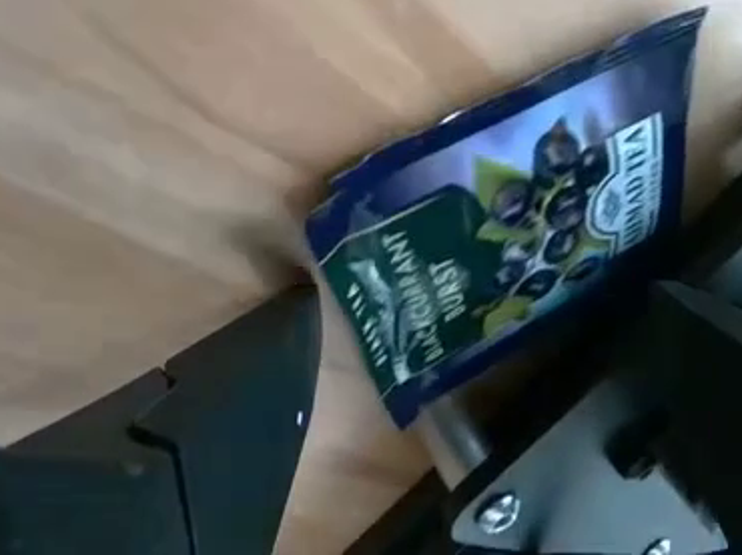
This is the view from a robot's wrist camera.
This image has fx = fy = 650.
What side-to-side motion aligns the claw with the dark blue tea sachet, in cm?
0.2 cm right

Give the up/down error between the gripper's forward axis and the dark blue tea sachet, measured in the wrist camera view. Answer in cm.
0.9 cm up

